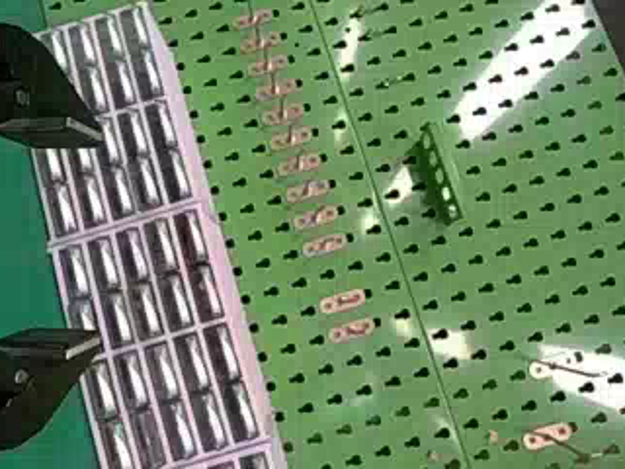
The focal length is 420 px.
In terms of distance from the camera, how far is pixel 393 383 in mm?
719

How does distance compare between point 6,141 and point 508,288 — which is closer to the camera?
point 6,141

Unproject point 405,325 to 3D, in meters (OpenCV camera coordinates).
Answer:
(0.153, 0.152, 0.716)

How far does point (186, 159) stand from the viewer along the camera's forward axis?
23.38 inches

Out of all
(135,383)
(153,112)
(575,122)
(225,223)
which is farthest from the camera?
(575,122)

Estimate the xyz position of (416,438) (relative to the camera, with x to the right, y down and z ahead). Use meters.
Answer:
(0.169, 0.332, 0.693)

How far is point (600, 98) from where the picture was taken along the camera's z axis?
2.582 ft

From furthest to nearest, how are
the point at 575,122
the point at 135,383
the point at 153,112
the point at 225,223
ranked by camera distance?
the point at 575,122
the point at 225,223
the point at 153,112
the point at 135,383

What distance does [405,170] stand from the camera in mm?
755

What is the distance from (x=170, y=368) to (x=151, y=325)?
0.062m

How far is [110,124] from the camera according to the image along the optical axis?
59.2 cm

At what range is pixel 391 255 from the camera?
732 mm

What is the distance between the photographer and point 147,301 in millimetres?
552

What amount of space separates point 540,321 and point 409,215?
0.276 m

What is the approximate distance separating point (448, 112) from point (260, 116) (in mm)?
337

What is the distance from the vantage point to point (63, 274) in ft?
1.814

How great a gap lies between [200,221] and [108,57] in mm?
289

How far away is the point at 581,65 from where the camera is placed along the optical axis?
0.797 meters

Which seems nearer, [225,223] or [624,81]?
[225,223]

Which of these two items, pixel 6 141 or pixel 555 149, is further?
pixel 555 149

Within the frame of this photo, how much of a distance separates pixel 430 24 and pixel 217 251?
579 mm

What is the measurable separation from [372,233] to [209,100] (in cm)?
38.2

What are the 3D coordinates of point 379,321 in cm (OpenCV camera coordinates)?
(11.2, 14.7, 72.1)
